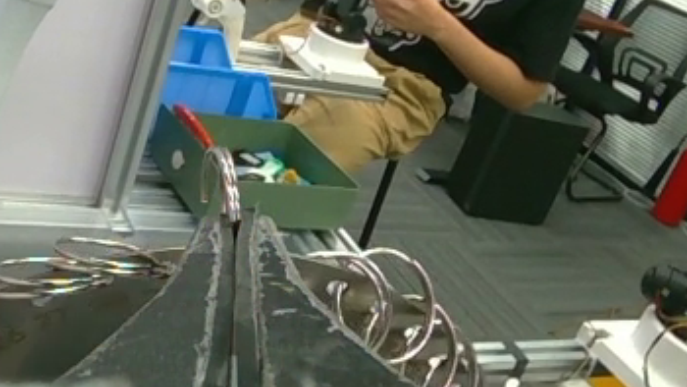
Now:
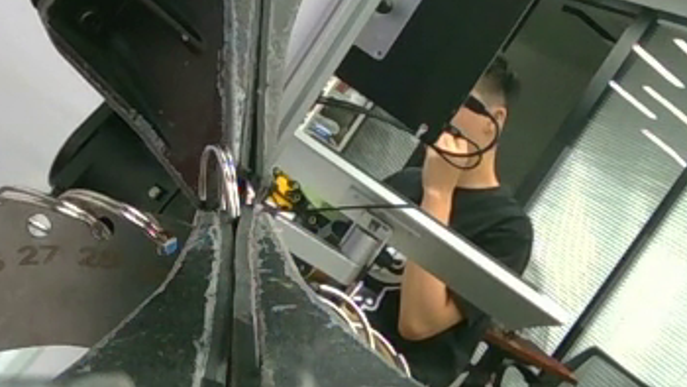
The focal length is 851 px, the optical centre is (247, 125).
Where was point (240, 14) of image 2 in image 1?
moved
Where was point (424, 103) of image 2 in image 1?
out of view
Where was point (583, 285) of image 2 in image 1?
out of view
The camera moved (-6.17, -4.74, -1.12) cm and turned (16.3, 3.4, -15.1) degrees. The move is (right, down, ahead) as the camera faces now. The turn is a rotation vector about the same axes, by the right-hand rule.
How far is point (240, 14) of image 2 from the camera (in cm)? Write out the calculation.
In image 1: it moved, so can't triangulate
Estimated depth ≈ 18.3 cm
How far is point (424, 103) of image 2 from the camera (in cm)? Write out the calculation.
In image 1: out of view, so can't triangulate
Estimated depth ≈ 97.7 cm
